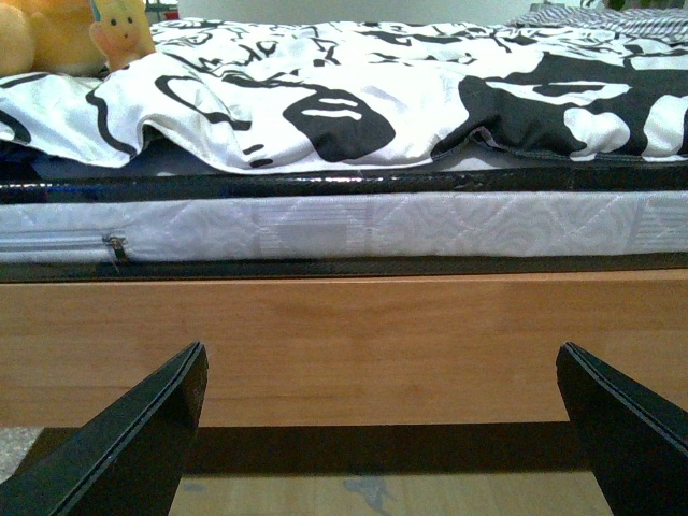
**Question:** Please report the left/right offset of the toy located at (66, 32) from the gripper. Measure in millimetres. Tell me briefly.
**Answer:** Estimate: 234 millimeters left.

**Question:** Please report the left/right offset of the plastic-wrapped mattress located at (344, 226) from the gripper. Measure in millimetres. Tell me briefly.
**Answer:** Estimate: 8 millimeters left.

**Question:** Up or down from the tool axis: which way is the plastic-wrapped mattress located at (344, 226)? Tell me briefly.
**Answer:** Move the gripper down.

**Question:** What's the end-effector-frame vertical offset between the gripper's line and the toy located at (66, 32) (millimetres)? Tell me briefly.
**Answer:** 59 millimeters up.

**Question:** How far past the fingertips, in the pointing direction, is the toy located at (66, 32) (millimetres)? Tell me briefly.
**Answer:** 314 millimeters ahead.

